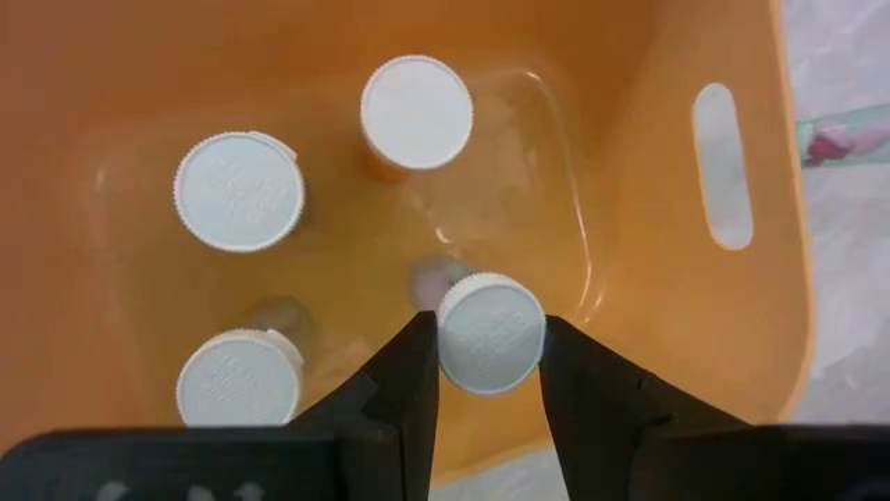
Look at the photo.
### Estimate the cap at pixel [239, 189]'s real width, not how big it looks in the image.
about 3cm

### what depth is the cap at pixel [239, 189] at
about 10cm

